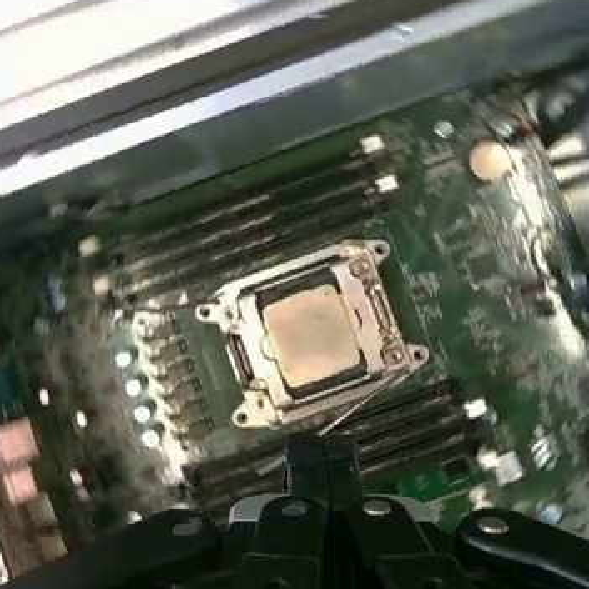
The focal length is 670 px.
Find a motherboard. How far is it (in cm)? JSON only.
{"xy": [366, 287], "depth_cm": 32.8}
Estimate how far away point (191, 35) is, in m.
0.373
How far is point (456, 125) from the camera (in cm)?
33.9
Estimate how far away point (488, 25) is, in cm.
19.7
